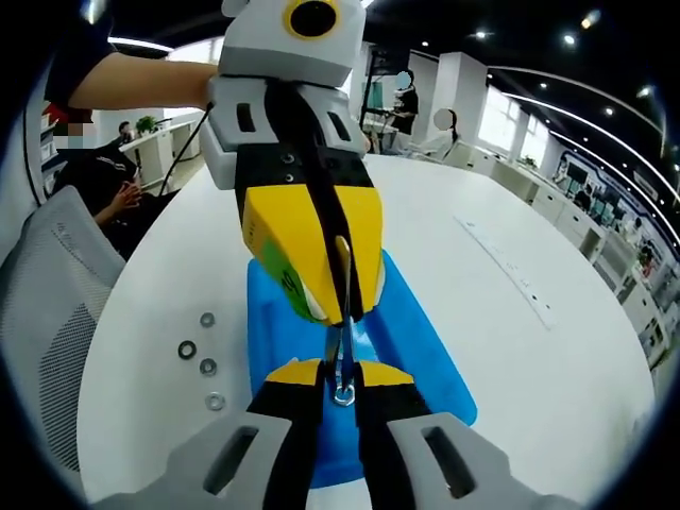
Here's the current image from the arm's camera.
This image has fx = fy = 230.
<question>Now determine: the surface at column 341, row 148 or the surface at column 375, row 94, which is farther from the camera?</question>
<answer>the surface at column 375, row 94</answer>
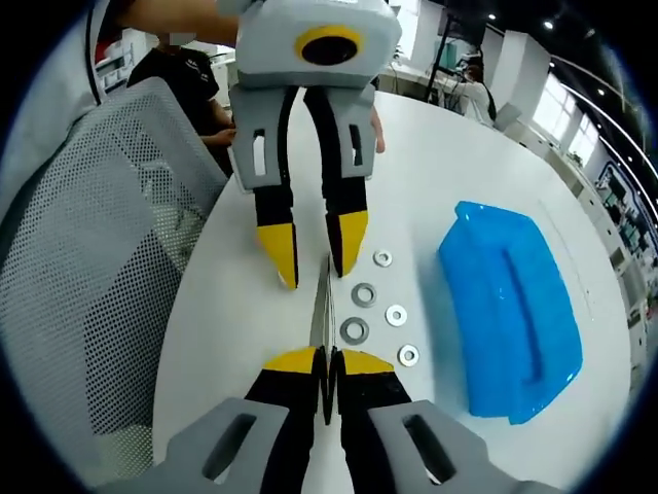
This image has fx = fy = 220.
<question>Now determine: the tweezers @ column 327, row 321 or the surface at column 324, row 214, which is farther from the camera?</question>
<answer>the surface at column 324, row 214</answer>
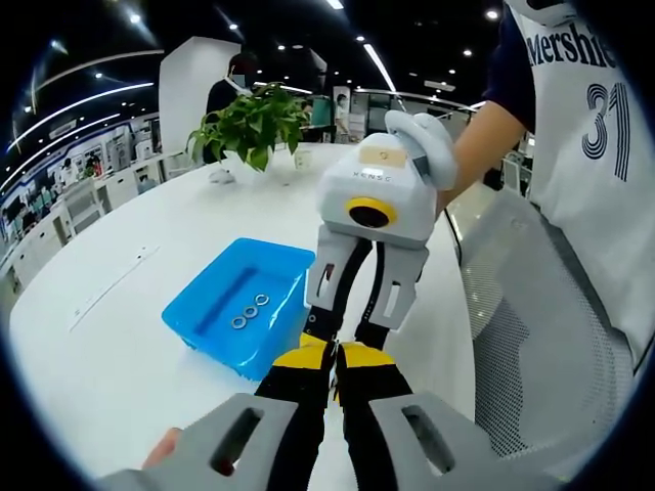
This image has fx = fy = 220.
<question>Now determine: the potted plant @ column 252, row 122 or the surface at column 481, row 198, which is farther from the camera?</question>
<answer>the surface at column 481, row 198</answer>
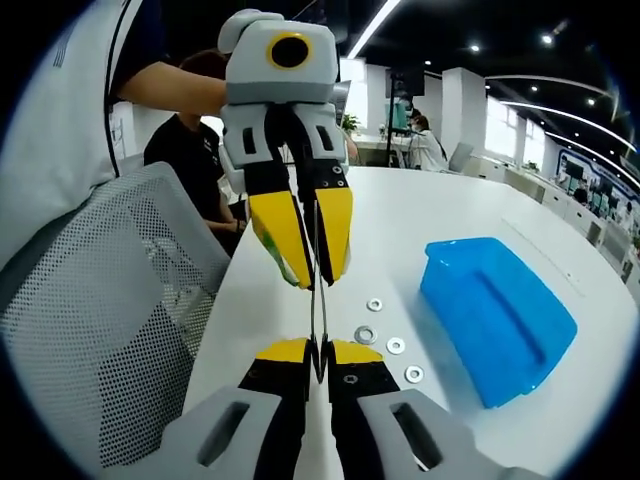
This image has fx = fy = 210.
<question>Now determine: the surface at column 335, row 209 or the surface at column 238, row 314, which is farther from the camera?</question>
<answer>the surface at column 238, row 314</answer>
